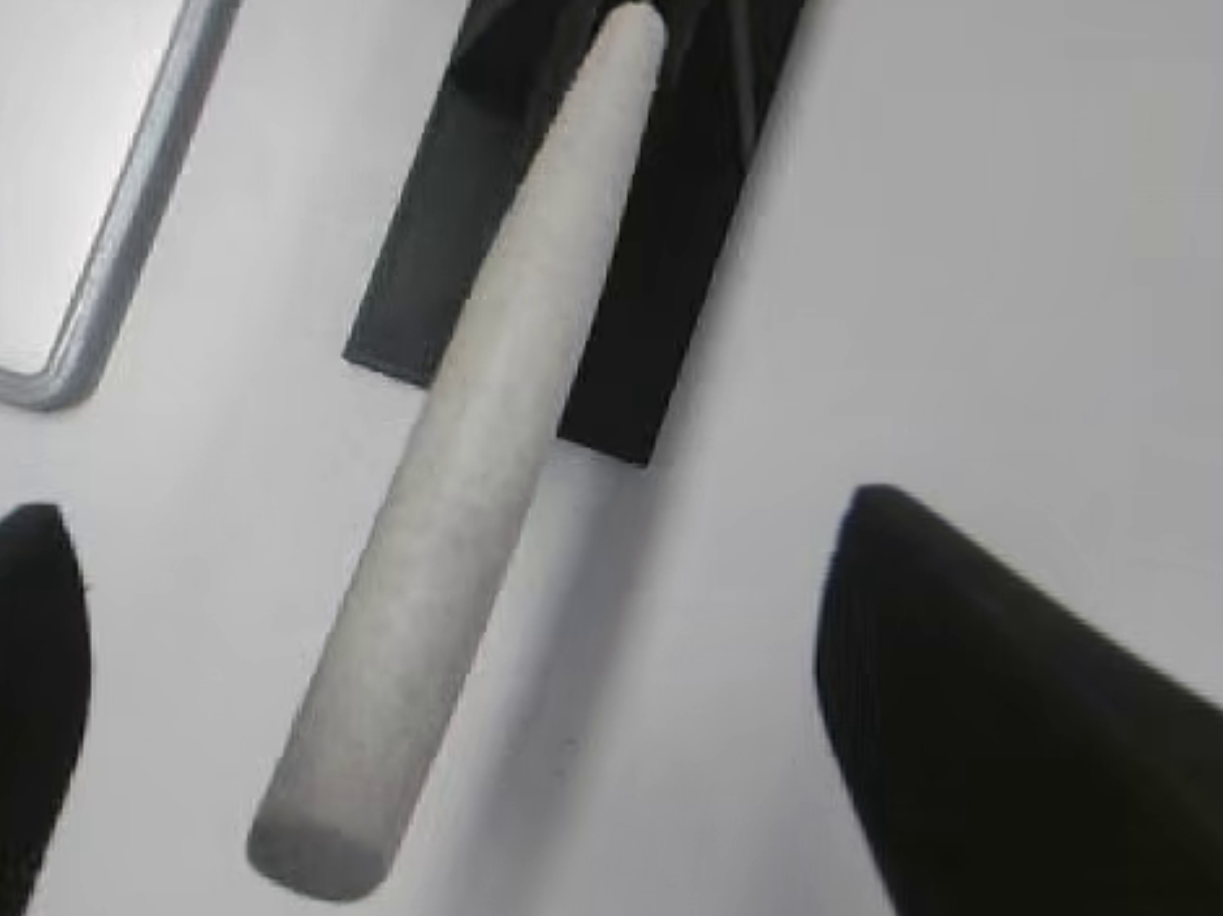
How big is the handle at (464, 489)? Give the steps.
Actual size ≈ 12.5 cm
Edges: (304, 891), (655, 13)
Apparent size = sqrt((655 - 304)^2 + (891 - 13)^2) = 946 px
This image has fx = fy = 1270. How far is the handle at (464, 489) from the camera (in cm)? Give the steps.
Depth = focal length * actual size / apparent size = 1270 * 12.5 / 946 = 16.8 cm
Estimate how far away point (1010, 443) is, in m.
0.307
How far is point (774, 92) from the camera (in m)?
0.314
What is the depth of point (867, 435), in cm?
30.7
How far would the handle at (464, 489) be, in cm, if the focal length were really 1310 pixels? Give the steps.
Depth = focal length * actual size / apparent size = 1310 * 12.5 / 946 = 17.3 cm
